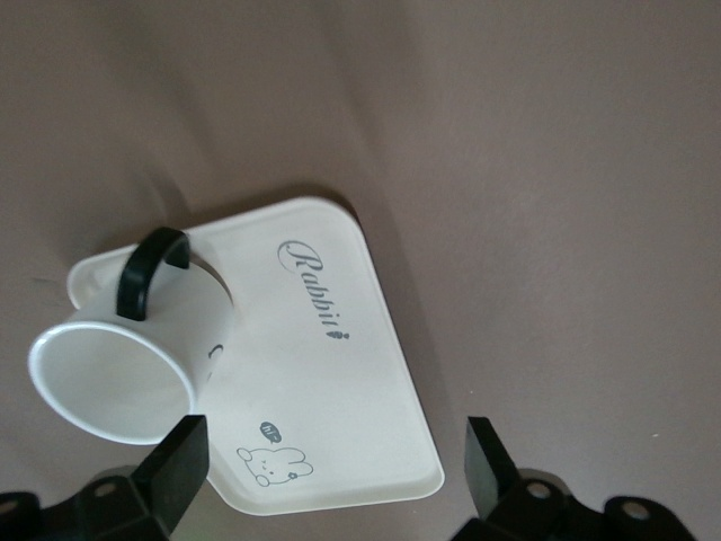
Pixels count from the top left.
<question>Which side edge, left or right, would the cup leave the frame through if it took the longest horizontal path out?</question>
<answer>Right.</answer>
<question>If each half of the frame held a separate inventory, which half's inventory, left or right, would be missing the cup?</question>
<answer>Right.</answer>
